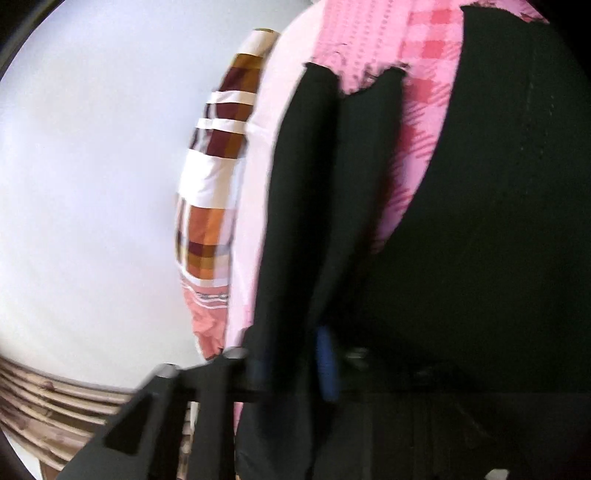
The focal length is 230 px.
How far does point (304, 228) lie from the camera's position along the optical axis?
122mm

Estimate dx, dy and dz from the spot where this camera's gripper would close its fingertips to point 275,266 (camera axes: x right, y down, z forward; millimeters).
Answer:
(-11, -29, -11)

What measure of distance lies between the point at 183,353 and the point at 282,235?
100.2 cm

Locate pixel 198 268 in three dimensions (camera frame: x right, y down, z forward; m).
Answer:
(-0.214, 0.038, 0.472)

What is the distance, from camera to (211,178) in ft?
1.304

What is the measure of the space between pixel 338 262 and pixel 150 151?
0.555 meters

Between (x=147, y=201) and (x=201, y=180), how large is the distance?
22.9 centimetres

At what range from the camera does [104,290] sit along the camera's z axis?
0.575 m

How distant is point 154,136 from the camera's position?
1.380 ft

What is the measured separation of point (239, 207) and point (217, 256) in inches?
5.23

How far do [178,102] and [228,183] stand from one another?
0.850 feet

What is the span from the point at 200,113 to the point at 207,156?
158 mm

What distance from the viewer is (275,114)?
21.4cm

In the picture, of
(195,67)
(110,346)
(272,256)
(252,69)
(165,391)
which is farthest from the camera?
(110,346)

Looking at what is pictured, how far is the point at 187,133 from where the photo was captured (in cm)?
44.6

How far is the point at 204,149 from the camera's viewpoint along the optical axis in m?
0.392

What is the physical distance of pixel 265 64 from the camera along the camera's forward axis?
29.8cm

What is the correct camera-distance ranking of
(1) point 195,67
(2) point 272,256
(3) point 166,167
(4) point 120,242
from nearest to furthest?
(2) point 272,256, (1) point 195,67, (3) point 166,167, (4) point 120,242

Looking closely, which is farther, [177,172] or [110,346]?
[110,346]

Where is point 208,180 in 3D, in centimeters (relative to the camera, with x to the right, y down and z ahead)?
(-16.4, -13.6, 39.9)

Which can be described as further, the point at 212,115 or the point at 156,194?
the point at 156,194

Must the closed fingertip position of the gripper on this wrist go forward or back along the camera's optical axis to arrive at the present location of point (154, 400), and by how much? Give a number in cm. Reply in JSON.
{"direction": "back", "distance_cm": 7.2}

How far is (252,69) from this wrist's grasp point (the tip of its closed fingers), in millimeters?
407

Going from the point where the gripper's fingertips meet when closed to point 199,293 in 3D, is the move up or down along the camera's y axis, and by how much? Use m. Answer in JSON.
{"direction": "down", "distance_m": 0.067}

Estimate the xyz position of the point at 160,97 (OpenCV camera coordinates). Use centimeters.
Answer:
(-31.3, -35.9, 37.2)

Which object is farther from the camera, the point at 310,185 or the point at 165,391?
the point at 310,185

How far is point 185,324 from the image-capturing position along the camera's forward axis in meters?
0.768
